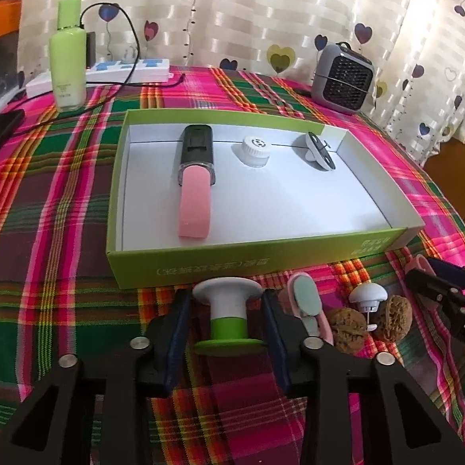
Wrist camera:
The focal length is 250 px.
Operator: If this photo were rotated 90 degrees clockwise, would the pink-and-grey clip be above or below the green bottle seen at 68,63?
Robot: below
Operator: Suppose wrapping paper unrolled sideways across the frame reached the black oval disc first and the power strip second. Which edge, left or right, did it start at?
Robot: right
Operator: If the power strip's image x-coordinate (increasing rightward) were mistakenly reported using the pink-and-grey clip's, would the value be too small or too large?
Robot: too large
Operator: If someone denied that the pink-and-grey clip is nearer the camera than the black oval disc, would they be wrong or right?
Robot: wrong
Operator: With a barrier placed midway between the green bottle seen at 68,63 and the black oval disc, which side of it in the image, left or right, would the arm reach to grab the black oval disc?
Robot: right
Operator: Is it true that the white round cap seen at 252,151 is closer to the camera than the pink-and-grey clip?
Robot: no
